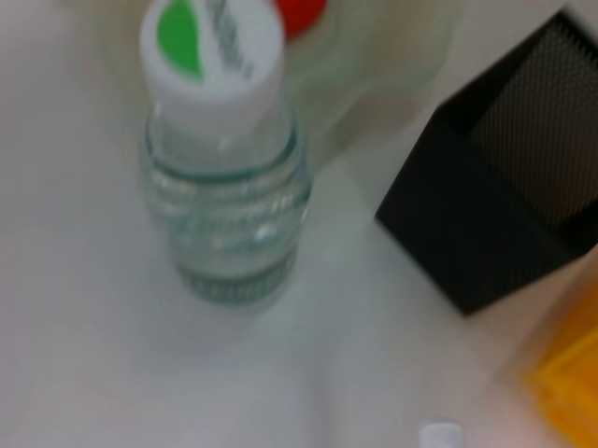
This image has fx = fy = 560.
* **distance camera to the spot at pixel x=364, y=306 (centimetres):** 29.4
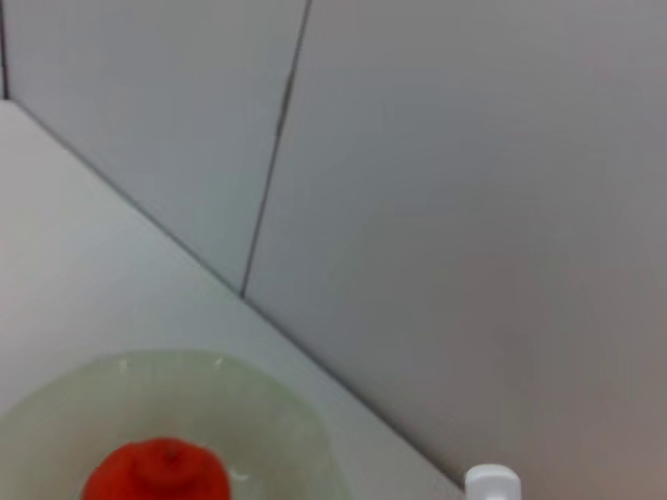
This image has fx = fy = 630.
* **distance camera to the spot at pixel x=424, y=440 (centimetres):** 49.1
